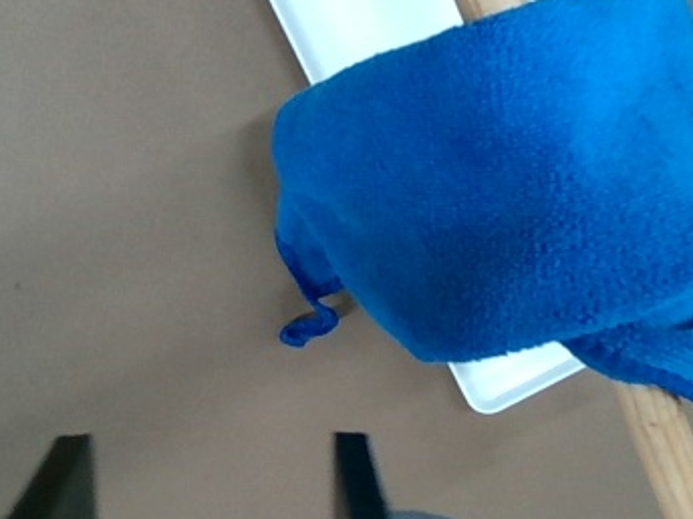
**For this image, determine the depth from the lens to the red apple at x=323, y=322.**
No red apple in view.

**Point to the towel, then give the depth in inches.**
x=559, y=192, 7 inches

